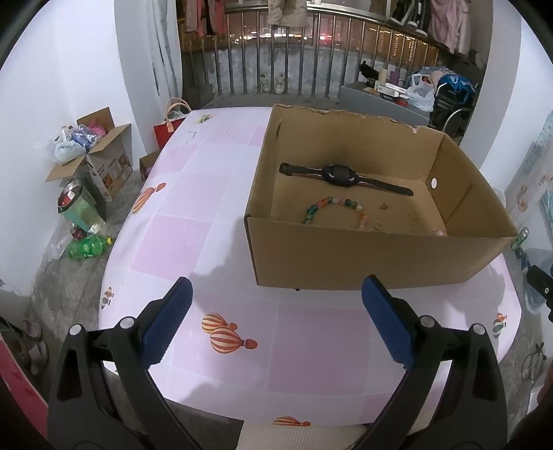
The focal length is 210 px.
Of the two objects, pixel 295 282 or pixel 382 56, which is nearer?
pixel 295 282

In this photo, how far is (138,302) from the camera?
19.9 cm

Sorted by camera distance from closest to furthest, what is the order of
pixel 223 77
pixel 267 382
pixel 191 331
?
pixel 267 382
pixel 191 331
pixel 223 77

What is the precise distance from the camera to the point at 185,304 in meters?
0.092

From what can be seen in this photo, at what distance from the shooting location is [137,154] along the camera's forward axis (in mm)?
1029

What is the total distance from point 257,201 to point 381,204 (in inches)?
8.86

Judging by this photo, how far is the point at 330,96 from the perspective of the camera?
1957 millimetres

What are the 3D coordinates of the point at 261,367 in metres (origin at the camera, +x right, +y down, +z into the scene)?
(-0.015, 0.138, 0.166)

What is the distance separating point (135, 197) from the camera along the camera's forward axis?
973 mm

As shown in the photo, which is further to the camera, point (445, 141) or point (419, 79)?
point (419, 79)

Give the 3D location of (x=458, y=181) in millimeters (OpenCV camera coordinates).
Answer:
(276, -60, 235)

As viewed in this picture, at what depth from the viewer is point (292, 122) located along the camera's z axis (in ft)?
0.958

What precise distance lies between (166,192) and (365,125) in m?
0.333

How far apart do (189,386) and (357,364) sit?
167 mm

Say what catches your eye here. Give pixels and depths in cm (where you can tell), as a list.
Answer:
- pink table (194, 193): 31.2 cm
- open cardboard box (373, 256): 15.7 cm
- coloured bead bracelet (331, 207)
- black watch (340, 174): 31.9 cm
- green bottle (88, 248)

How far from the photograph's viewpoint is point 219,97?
6.389 feet

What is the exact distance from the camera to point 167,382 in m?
0.146

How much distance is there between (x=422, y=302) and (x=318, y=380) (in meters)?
0.152
